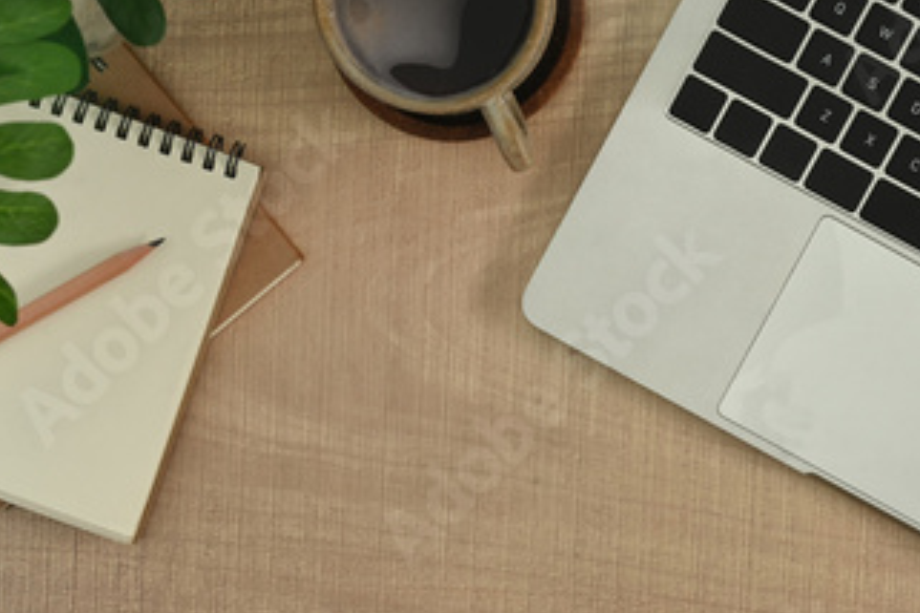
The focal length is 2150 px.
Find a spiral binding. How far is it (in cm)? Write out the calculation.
Location: (147, 130)
Edges: (35, 98), (239, 161)
Size in pixels = √((239 - 35)² + (161 - 98)²) = 214 px
True size ≈ 8.0 cm
Distance = focal length · true size / size in pixels = 2150 · 8.0 / 214 = 80.4 cm
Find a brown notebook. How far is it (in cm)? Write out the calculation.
Location: (265, 227)
Edges: (113, 50), (270, 287)
Size in pixels = √((270 - 113)² + (287 - 50)²) = 284 px
True size ≈ 10.8 cm
Distance = focal length · true size / size in pixels = 2150 · 10.8 / 284 = 81.8 cm
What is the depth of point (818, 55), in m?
0.780
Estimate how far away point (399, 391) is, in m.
0.817
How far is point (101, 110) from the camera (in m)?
0.805
